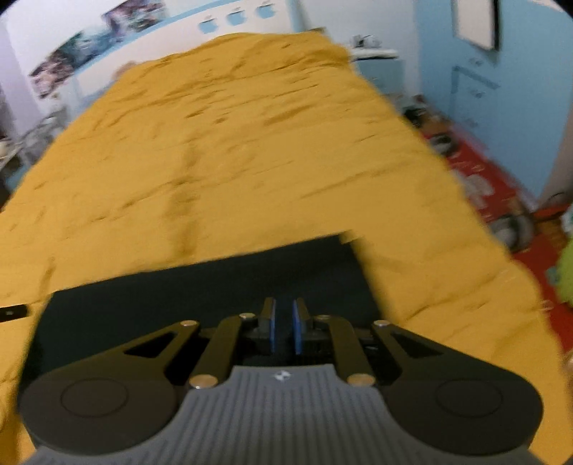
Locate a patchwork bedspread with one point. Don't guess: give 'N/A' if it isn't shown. N/A
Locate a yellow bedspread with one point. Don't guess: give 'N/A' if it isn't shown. (233, 143)
